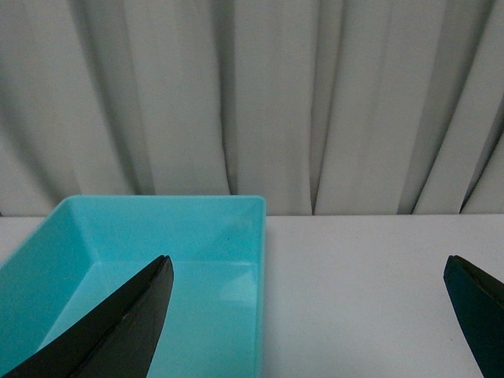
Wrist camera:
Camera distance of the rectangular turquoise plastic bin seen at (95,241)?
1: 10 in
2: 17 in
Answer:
2
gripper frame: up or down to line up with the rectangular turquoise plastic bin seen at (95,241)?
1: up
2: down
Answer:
2
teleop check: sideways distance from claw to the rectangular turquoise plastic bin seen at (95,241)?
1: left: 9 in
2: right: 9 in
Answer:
1
